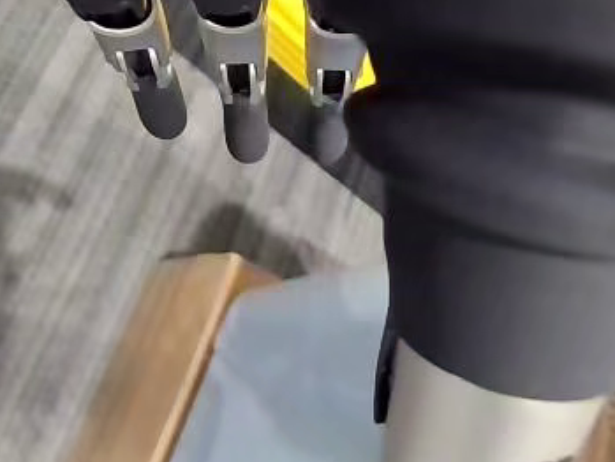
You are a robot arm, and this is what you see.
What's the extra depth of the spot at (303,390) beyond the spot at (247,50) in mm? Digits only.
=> 214
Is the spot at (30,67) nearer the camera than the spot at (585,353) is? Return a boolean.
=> False
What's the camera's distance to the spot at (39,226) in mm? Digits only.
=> 559
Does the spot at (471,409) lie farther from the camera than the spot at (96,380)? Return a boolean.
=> False
